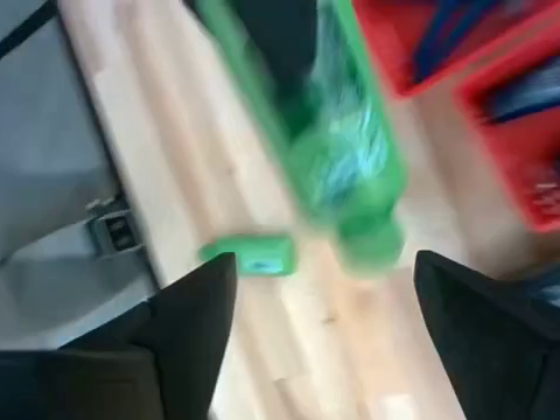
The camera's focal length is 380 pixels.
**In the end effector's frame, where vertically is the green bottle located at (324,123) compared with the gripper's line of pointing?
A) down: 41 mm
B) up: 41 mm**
B

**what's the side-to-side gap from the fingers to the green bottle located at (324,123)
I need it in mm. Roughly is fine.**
left: 3 mm

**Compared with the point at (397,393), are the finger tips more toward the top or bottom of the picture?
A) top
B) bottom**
A

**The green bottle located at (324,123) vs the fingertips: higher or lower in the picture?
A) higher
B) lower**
A

